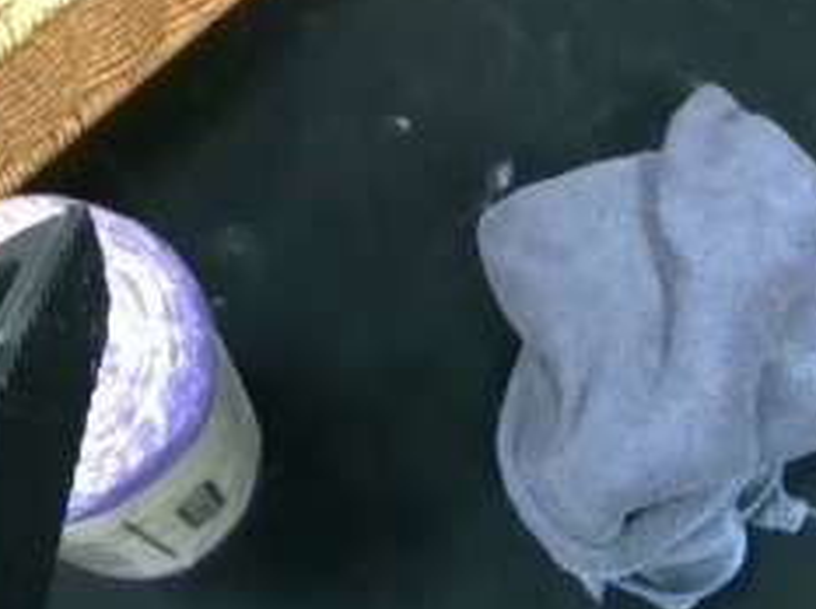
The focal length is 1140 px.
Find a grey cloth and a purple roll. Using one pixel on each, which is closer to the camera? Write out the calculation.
Grey cloth: pixel (681, 341), depth ≈ 27.1 cm
Purple roll: pixel (138, 397), depth ≈ 20.3 cm
Compare the depths: 20.3 < 27.1
Closer to the camera: purple roll
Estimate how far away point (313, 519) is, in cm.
30.5
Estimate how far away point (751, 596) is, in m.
0.307
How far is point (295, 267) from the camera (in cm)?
33.0
